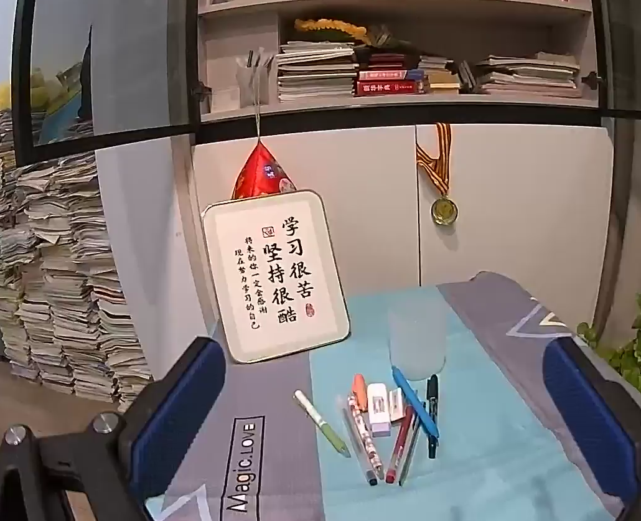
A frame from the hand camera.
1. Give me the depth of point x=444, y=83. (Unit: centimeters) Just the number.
80.8
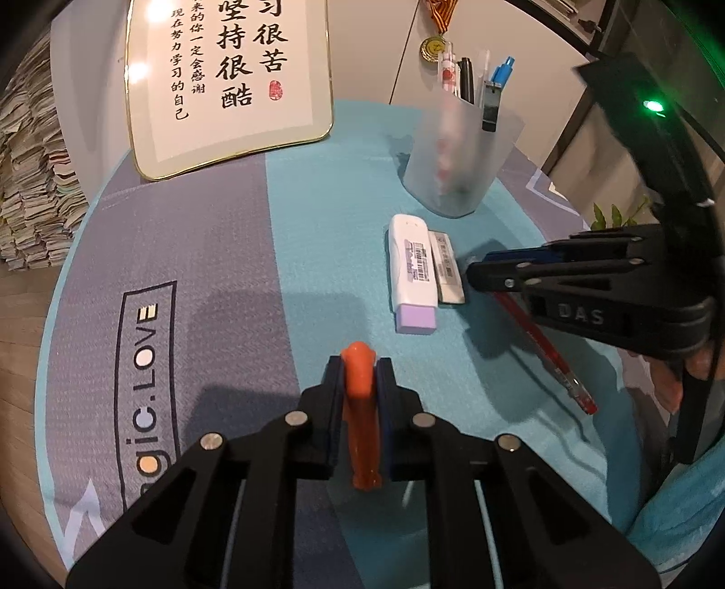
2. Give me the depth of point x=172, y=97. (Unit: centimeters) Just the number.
14.3
